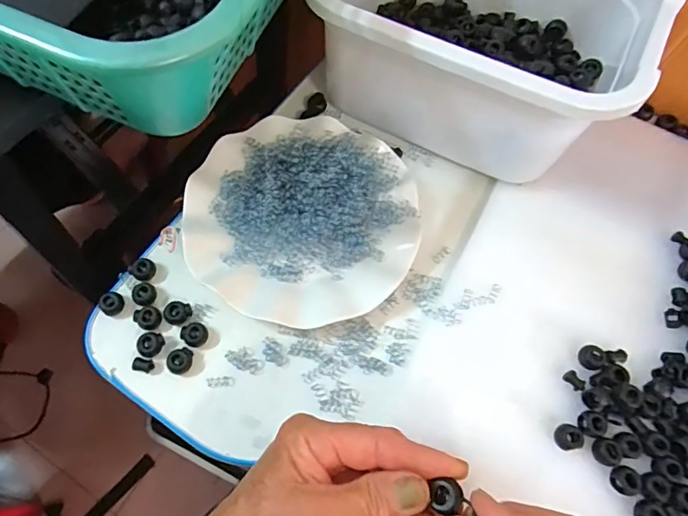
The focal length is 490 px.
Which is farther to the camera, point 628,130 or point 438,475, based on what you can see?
point 628,130

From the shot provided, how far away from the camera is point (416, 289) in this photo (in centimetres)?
39.2

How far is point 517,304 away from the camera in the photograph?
38.5 centimetres

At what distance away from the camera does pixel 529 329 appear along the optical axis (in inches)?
14.82

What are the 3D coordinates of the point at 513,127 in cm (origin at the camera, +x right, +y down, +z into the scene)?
(12.4, -9.6, 37.1)

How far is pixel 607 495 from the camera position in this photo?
1.105ft

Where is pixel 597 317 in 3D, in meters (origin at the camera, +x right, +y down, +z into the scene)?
(0.192, 0.045, 0.389)

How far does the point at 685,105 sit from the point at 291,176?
379 millimetres

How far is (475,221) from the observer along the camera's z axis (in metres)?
0.424

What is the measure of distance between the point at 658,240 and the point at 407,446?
0.994 ft

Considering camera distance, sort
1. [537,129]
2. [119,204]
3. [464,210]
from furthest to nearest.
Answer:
[119,204] > [464,210] > [537,129]

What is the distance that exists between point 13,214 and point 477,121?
40.6cm

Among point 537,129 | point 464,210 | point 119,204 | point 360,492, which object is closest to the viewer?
point 360,492

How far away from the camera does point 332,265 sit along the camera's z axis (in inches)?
15.17

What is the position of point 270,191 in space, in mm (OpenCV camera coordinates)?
(-58, -53, 382)

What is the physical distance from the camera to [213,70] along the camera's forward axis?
27.4 cm

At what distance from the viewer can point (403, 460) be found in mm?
254

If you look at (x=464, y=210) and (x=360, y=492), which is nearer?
(x=360, y=492)

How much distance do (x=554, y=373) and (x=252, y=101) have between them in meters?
0.467

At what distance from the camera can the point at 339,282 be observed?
0.379 m

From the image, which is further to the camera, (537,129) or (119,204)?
(119,204)

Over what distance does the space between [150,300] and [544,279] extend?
306 mm

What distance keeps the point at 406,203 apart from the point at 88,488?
86.2cm
